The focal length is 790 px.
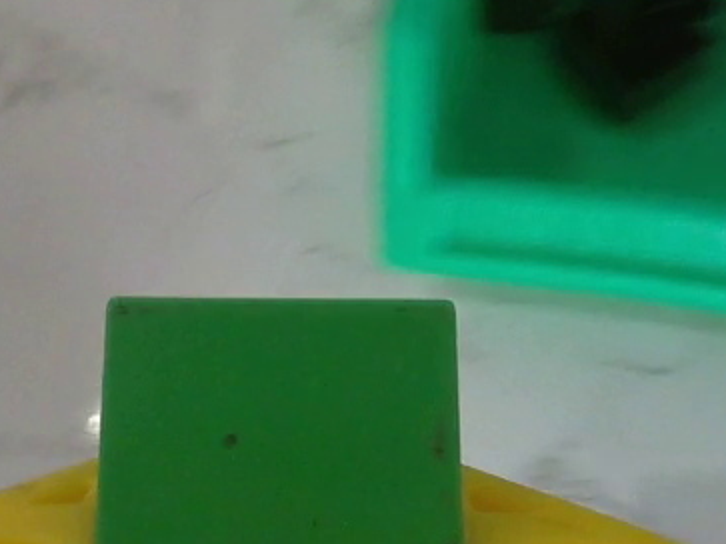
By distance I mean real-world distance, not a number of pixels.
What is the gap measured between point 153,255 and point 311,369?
0.194 m

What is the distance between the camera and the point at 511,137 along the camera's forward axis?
0.244 m

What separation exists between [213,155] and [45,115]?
0.069 m

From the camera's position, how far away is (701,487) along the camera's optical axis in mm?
216

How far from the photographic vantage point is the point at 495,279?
0.689ft

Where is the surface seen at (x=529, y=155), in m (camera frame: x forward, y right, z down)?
(0.242, 0.049, -0.036)

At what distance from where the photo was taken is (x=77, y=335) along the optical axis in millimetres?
249

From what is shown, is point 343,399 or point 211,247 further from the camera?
point 211,247

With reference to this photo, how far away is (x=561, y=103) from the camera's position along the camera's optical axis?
0.245 metres

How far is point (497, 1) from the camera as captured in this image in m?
0.238

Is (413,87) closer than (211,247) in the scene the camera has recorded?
Yes

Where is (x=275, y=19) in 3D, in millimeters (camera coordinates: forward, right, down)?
(271, -31, -90)

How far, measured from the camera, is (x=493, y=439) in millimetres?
225

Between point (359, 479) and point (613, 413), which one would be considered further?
point (613, 413)

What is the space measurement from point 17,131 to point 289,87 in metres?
0.103

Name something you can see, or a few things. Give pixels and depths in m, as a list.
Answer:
- green lego (277,485): 0.068 m

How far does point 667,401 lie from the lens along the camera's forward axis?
22.2 centimetres
